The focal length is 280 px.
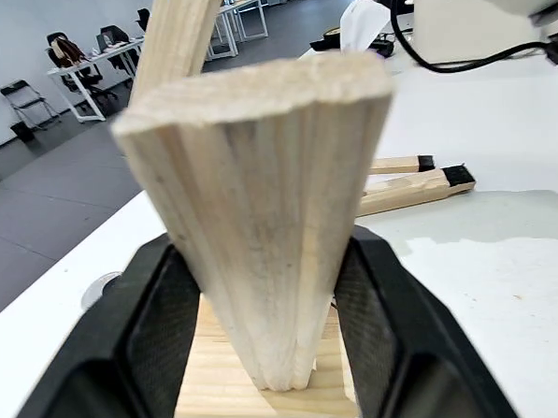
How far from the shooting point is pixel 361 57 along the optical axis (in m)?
0.056

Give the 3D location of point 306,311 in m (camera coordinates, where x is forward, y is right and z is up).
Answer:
(0.090, 0.009, -0.033)

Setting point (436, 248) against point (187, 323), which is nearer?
point (187, 323)

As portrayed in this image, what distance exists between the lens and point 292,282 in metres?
0.077

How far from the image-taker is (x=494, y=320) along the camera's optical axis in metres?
0.207

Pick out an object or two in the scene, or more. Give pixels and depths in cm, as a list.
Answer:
- upright leg (260,203): 5.9 cm

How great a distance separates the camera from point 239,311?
3.49 inches

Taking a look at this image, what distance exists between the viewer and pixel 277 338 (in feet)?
0.343

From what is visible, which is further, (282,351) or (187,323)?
(282,351)

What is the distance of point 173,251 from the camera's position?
0.231ft

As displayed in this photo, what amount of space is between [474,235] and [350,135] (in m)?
0.287

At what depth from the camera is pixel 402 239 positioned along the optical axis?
29.7 cm

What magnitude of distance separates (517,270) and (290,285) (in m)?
0.255

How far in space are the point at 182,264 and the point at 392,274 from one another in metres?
0.051

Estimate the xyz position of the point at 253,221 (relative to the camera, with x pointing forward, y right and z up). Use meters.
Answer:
(0.062, -0.006, -0.003)

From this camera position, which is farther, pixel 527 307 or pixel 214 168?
pixel 527 307

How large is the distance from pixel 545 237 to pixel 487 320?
0.360 feet

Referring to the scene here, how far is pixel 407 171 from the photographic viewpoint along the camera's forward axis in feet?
1.260
